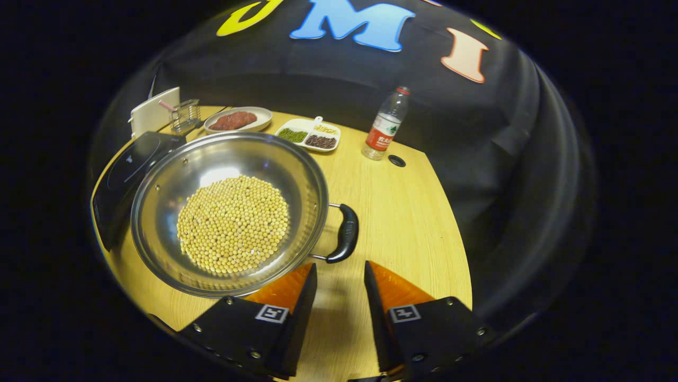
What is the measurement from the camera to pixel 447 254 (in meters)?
0.255

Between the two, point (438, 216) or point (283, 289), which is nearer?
point (283, 289)

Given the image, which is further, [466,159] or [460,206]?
[460,206]

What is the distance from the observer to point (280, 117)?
49.2 centimetres

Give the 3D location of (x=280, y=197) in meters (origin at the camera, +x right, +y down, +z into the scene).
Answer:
(-0.089, 0.004, 0.243)

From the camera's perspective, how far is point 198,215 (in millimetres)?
181

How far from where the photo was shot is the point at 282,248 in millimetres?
192

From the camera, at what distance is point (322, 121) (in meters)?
0.529

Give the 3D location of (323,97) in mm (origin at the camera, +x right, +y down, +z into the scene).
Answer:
(-56, -354, 462)

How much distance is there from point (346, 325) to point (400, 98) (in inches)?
18.25

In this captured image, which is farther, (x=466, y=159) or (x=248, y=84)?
(x=466, y=159)

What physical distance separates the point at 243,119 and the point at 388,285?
0.541 metres

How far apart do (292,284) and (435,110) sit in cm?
60.4

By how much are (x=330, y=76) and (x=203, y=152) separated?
0.429 meters

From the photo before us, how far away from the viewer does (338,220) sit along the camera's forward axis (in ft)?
0.866

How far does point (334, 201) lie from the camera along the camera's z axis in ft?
0.957

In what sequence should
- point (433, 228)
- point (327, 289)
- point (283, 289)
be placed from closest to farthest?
point (283, 289) → point (327, 289) → point (433, 228)

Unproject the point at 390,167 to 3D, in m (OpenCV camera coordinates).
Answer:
(0.125, -0.079, 0.416)

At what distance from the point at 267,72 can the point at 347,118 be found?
341 millimetres

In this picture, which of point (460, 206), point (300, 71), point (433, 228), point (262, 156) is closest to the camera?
point (262, 156)

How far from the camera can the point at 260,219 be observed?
211mm

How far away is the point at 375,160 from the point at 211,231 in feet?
1.284

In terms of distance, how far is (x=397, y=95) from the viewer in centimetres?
30.7
